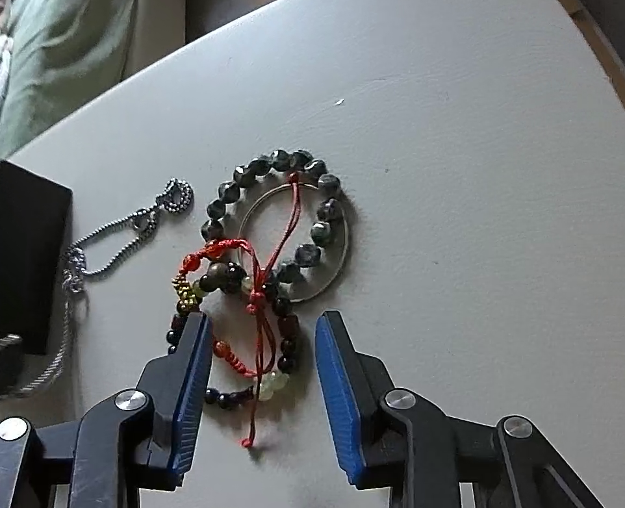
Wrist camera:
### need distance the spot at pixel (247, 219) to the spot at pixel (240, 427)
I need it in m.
Roughly 0.089 m in a straight line.

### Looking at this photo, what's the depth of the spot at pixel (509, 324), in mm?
Around 122 mm.

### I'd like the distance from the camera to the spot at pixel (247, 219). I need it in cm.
17.1 cm.

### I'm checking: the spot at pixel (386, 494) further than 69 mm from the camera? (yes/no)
yes

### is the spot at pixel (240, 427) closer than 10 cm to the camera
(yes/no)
no

